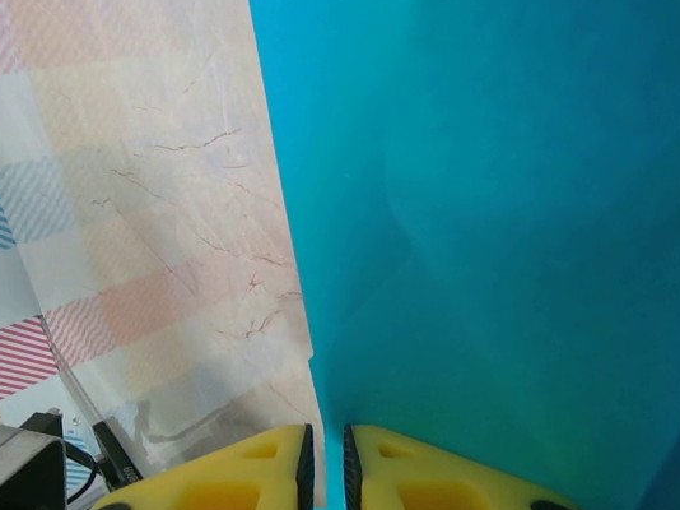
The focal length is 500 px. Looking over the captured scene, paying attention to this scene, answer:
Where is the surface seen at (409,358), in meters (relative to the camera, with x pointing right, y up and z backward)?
(0.010, -0.015, -0.074)

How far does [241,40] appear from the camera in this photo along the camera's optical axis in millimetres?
83

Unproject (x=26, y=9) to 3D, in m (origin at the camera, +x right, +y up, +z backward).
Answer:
(-0.112, 0.087, -0.173)

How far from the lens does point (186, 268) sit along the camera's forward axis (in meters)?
0.139

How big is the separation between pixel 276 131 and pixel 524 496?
2.48 inches

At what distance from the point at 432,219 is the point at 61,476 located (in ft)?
0.444

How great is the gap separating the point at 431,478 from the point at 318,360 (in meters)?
0.031

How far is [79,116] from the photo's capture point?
16.8 cm

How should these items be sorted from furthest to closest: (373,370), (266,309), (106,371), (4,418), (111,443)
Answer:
(4,418), (111,443), (106,371), (266,309), (373,370)

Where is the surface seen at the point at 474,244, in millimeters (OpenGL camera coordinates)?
(16, 1, -59)

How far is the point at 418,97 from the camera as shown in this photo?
5.8cm

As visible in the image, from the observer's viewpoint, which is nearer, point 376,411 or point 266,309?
point 376,411

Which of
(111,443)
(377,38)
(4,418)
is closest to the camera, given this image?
(377,38)

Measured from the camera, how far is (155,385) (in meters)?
0.220

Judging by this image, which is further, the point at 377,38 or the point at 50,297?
the point at 50,297

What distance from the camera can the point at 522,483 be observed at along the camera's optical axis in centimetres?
6.7

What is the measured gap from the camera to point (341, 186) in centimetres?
7.3

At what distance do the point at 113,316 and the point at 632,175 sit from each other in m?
0.238

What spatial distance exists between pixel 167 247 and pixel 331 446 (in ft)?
0.255

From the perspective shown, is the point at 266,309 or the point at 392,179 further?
the point at 266,309

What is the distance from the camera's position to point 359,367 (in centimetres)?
8.4

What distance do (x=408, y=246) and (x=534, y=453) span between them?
0.030 m

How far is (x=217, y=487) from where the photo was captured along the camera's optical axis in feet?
0.225
